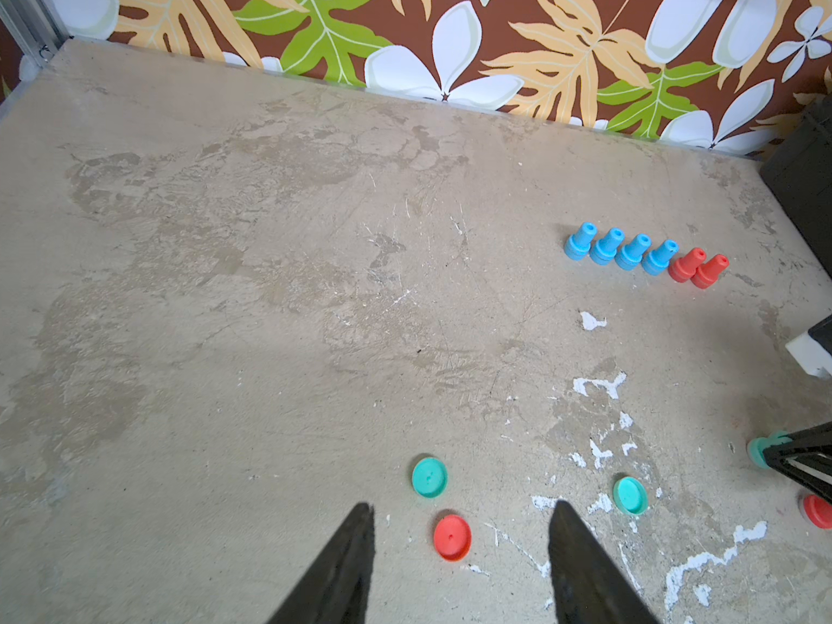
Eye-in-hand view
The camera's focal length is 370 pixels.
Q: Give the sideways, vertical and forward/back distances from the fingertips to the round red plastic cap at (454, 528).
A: left: 0.8 cm, down: 15.4 cm, forward: 10.5 cm
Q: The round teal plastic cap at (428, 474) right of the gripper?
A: no
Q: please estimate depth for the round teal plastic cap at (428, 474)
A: 27.0 cm
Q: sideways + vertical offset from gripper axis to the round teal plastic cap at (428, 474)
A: left: 2.7 cm, down: 13.2 cm
